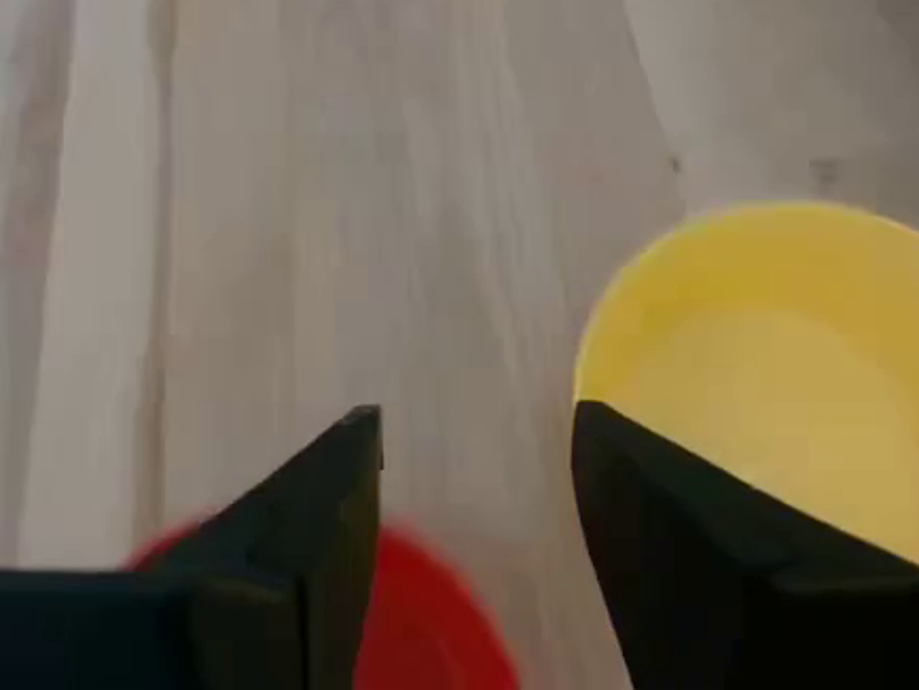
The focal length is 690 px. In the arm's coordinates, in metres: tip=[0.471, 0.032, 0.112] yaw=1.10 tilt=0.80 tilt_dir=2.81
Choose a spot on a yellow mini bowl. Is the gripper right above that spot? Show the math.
Yellow mini bowl: at (805, 384)
Spot straight below the gripper: (490, 522)
Gap right in the picture ≈ 0.093 m
Gap up in the picture ≈ 0.035 m
Picture right, in the arm's axes = (cos(yaw), sin(yaw)) = (cos(1.10), sin(1.10)) = (0.454, 0.891)
Picture up, in the arm's axes = (-sin(yaw), cos(yaw)) = (-0.891, 0.454)
Move = gap right × picture right + gap up × picture up = 0.093 × (0.454, 0.891) + 0.035 × (-0.891, 0.454) = (0.011, 0.099) m
Goal = tip + move = (0.471, 0.032) + (0.011, 0.099) = (0.482, 0.131) m
Length of the move = √(0.011² + 0.099²) = 0.100 m
Lined up (within 0.02 m)? 0.100 ≥ 0.02, so no
